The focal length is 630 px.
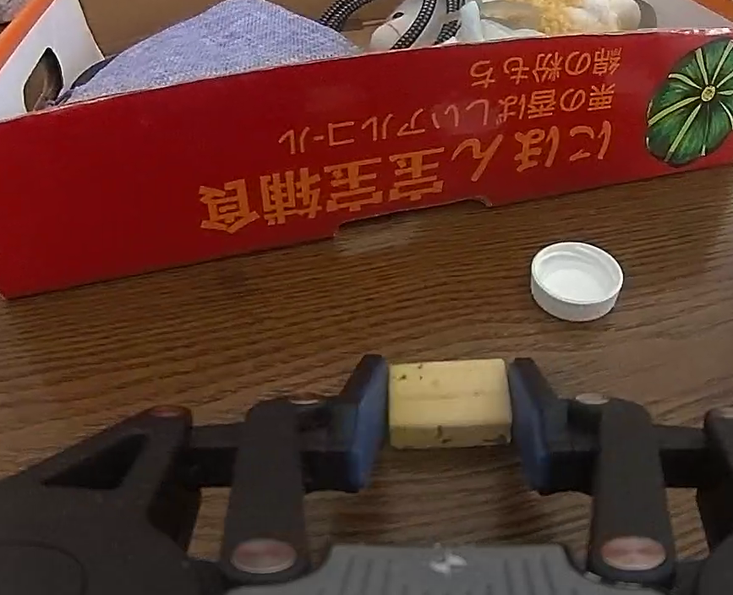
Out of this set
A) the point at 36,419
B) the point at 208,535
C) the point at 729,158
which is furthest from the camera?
the point at 729,158

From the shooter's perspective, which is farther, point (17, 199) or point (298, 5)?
point (298, 5)

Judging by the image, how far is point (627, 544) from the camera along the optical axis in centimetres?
6.3

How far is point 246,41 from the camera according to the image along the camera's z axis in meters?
0.276

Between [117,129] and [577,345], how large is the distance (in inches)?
6.08

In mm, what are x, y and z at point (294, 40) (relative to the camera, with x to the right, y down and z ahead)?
(-36, -118, 276)

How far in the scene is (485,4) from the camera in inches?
9.44

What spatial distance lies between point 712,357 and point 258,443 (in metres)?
0.150

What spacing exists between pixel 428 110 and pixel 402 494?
0.119 metres

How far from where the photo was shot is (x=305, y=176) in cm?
20.5

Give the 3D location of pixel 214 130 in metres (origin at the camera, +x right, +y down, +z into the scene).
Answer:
(-0.047, -0.050, 0.185)

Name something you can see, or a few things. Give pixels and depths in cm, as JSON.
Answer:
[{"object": "yellow block", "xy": [448, 402], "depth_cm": 15.0}, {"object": "table", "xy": [30, 369], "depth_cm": 19.0}]

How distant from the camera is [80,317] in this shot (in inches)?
8.12

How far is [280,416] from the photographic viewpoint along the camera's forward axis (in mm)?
101

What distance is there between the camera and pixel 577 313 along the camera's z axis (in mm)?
189

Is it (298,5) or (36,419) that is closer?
(36,419)

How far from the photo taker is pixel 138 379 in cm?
18.6

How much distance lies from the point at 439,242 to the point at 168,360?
10.3cm
